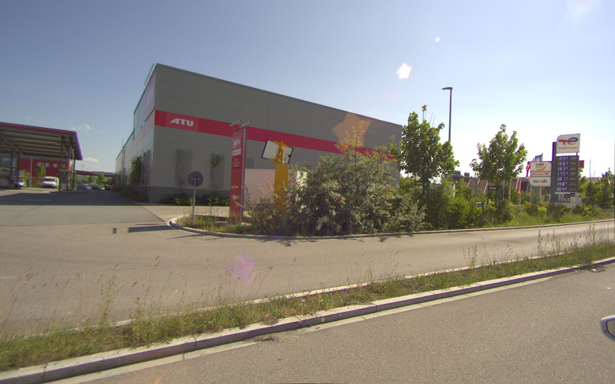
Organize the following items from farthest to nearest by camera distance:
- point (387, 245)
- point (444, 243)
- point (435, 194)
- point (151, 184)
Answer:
1. point (151, 184)
2. point (435, 194)
3. point (444, 243)
4. point (387, 245)

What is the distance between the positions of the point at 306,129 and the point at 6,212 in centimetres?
2070

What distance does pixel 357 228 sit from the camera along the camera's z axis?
11316 millimetres

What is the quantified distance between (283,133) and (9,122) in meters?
28.5

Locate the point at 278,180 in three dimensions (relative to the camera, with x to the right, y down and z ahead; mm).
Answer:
(-1145, -475, 11370)

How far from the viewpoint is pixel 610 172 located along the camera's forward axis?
6896cm

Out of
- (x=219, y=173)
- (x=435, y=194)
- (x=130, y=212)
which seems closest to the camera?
(x=435, y=194)

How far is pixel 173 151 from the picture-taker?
73.0ft

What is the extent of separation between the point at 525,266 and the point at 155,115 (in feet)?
73.1

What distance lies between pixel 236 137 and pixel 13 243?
23.7 feet

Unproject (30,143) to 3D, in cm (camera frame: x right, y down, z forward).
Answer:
(-3597, -634, 4068)

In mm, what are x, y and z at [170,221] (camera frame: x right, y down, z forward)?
(-5124, 973, 11596)

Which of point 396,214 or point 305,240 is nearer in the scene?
point 305,240

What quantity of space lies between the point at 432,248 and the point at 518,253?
2290 millimetres

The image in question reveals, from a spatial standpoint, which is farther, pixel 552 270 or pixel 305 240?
pixel 305 240

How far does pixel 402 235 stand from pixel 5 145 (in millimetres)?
51200

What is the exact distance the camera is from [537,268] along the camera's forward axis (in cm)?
661

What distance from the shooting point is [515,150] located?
19.2 meters

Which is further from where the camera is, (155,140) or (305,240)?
(155,140)

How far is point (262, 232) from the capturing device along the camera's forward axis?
10.2 meters

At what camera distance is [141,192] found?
2288cm

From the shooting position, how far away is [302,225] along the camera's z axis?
1040cm

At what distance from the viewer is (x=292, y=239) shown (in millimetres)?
9162
